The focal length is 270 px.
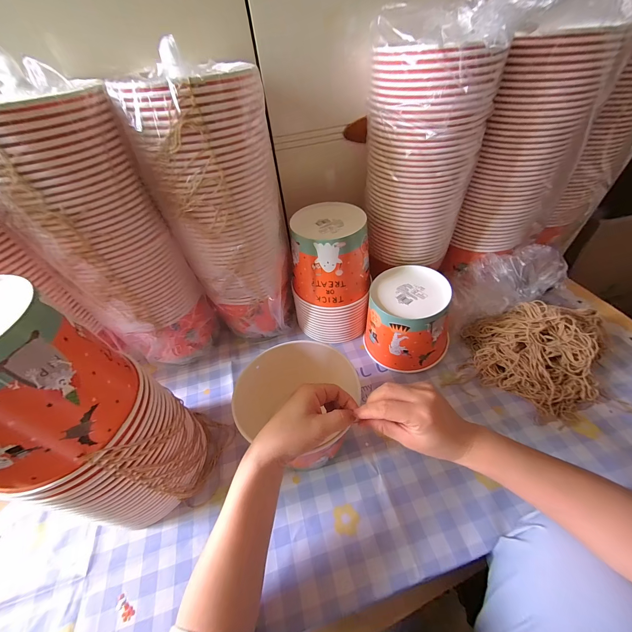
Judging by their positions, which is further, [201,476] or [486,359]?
[486,359]

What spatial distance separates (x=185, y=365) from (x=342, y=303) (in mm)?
356

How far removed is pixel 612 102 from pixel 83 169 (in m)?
0.76

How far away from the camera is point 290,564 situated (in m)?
0.34

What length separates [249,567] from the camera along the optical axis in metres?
0.27

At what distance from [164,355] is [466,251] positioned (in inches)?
25.36

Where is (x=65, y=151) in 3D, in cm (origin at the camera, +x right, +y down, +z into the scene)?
(-26.0, -17.1, 28.1)

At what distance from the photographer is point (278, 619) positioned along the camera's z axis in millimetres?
310

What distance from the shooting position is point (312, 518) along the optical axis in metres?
0.37

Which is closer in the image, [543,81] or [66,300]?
[543,81]

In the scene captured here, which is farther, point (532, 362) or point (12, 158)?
point (532, 362)

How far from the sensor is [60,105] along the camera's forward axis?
263mm

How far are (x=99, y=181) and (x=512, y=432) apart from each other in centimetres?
66.8

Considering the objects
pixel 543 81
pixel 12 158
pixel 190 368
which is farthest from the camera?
pixel 190 368

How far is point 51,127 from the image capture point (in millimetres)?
269

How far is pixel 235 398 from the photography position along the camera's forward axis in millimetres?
353

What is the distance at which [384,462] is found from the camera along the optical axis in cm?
41.2

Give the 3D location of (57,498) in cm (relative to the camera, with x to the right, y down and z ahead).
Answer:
(-24.6, 17.3, 25.6)

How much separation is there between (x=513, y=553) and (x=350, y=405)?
24.0 cm

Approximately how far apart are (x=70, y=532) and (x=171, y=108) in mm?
558

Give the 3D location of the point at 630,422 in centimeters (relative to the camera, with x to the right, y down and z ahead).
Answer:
(50.0, 16.9, 43.0)

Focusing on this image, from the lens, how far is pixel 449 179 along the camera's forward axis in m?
0.40

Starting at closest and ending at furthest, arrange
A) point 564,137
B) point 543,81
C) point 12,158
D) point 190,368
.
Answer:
point 12,158 < point 543,81 < point 564,137 < point 190,368
